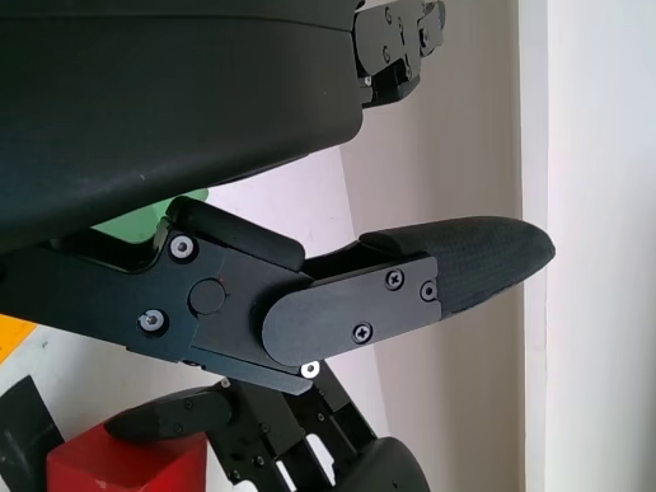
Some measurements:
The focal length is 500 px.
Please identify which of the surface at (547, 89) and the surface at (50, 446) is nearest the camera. The surface at (50, 446).
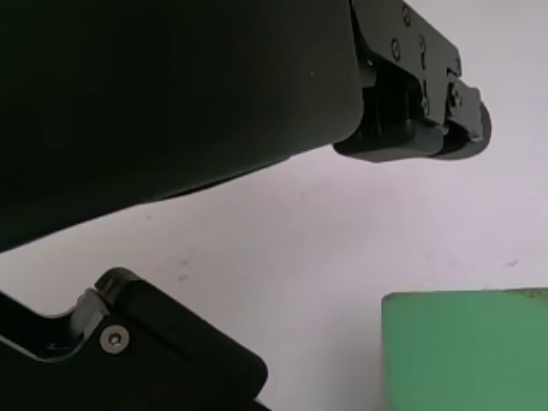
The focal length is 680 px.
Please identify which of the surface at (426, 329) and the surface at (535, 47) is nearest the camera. The surface at (426, 329).
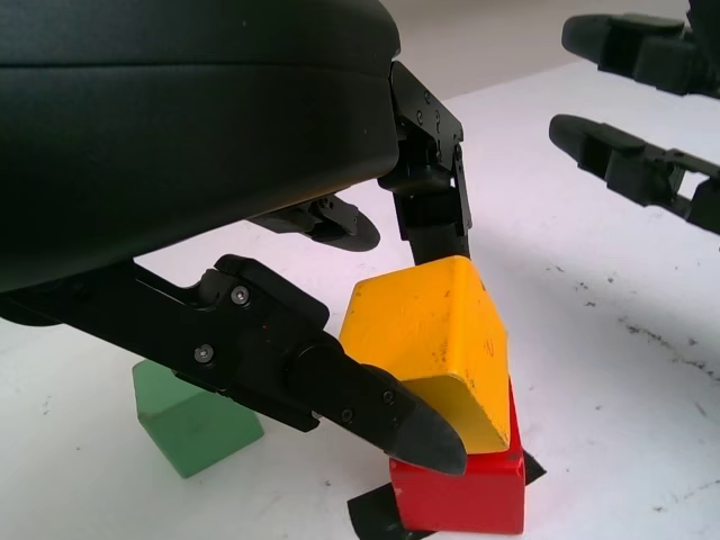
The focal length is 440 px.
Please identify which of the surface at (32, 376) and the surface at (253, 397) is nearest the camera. The surface at (253, 397).
